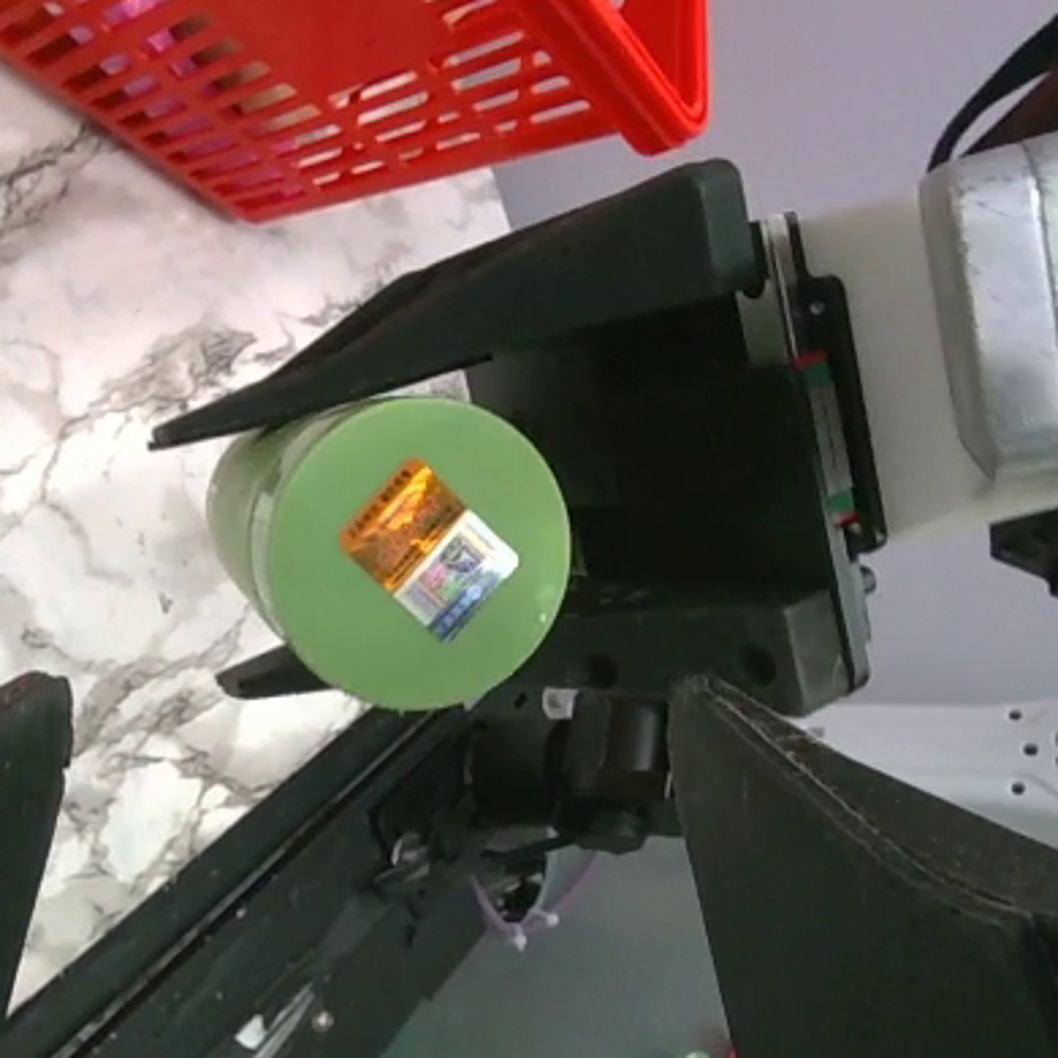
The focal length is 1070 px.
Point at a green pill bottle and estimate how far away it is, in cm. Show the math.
Pixel: (394, 538)
Edges: (359, 404), (435, 706)
Size in pixels = √((435 - 359)² + (706 - 404)²) = 311 px
Actual size ≈ 4.8 cm
Depth = focal length · actual size / size in pixels = 1070 · 4.8 / 311 = 16.5 cm
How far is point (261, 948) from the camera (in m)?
0.51
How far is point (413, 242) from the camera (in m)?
0.68
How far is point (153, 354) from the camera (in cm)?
49.9
